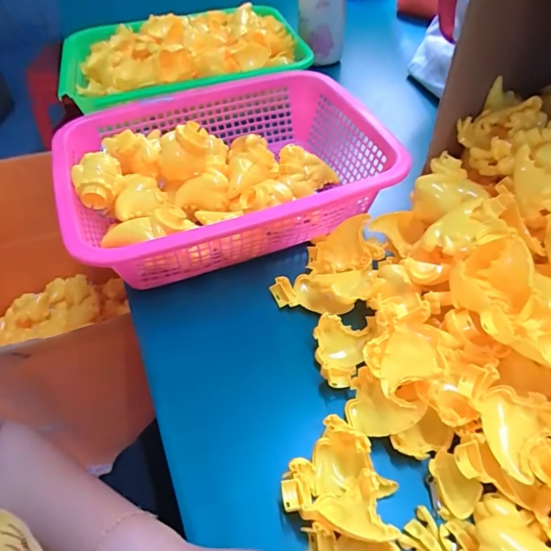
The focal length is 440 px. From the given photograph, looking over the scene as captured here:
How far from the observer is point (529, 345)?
0.298 metres

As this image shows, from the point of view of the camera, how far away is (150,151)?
468 millimetres

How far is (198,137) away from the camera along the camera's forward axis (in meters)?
0.451

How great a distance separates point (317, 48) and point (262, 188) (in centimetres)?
45.3

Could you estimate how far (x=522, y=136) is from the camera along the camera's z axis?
15.27 inches

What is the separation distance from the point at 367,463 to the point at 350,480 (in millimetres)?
20

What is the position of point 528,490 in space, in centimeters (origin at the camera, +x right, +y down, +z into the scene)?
(18.1, 15.4, 31.2)

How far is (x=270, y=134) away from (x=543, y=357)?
0.448m

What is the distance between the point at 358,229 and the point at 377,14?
26.68 inches

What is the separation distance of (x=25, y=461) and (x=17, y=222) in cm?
61.5

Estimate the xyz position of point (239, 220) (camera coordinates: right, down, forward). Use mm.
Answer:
(-33, -50, 394)

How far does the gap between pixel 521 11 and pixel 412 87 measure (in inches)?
16.77

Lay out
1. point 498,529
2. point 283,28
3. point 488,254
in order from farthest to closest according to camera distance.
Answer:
point 283,28 > point 488,254 > point 498,529

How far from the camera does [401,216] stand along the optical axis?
0.457 meters

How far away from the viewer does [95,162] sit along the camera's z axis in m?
0.438

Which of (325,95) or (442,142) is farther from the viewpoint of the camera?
(325,95)

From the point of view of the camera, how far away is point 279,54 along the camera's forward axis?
648mm

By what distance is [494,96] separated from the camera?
456 millimetres

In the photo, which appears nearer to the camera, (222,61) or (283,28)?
(222,61)

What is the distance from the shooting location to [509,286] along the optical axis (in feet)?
1.144

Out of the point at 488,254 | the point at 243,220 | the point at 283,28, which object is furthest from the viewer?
the point at 283,28

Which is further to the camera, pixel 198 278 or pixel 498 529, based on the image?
pixel 198 278

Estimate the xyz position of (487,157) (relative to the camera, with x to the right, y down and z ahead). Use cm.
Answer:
(20.2, -11.3, 41.5)
